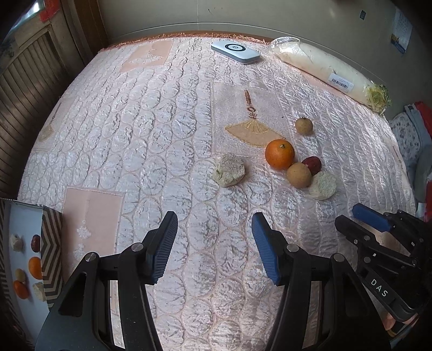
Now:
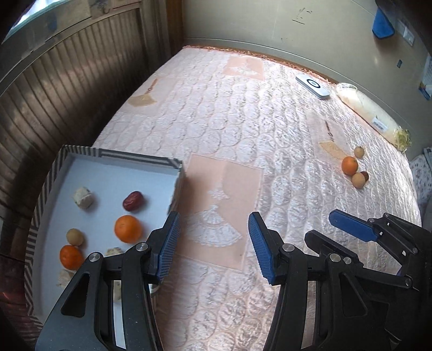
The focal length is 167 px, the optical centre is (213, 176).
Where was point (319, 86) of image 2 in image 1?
[243, 49]
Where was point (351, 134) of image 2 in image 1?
[295, 100]
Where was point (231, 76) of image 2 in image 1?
[126, 72]
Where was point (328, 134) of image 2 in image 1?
[247, 110]
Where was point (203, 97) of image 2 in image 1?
[88, 112]
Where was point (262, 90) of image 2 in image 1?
[155, 78]
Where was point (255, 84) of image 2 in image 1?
[149, 73]
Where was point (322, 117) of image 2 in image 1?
[241, 87]
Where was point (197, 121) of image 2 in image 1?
[75, 146]
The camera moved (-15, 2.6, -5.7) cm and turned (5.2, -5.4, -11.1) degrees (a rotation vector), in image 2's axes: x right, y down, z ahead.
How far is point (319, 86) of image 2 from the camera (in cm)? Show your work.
In image 1: (243, 49)
Lens distortion: too large to triangulate
Depth by eye ≈ 32.9 cm
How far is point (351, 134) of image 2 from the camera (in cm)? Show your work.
In image 1: (295, 100)
Lens distortion: too large to triangulate
Depth by eye ≈ 27.8 cm
